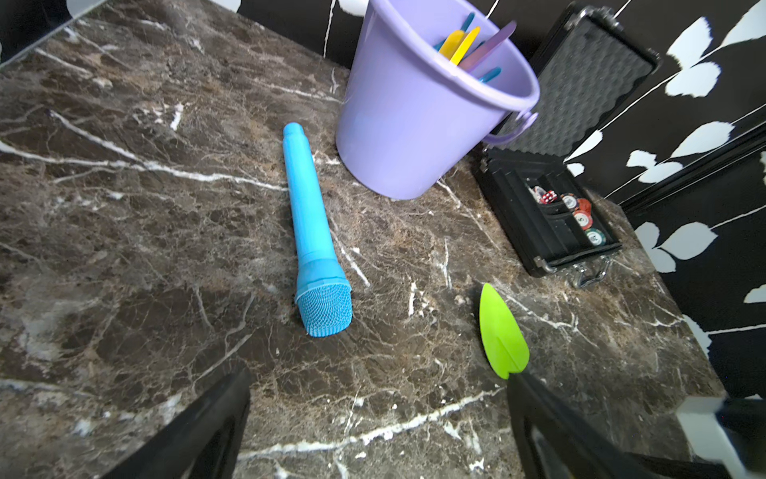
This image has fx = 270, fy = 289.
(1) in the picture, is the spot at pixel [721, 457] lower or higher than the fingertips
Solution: lower
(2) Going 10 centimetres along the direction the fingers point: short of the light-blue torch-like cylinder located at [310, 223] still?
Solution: yes
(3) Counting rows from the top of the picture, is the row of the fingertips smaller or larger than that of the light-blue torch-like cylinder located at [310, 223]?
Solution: larger
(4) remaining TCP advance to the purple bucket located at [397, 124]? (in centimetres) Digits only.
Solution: 21.5
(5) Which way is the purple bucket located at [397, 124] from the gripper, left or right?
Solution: right
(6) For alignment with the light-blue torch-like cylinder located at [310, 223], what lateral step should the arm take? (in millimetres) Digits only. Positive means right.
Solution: -62
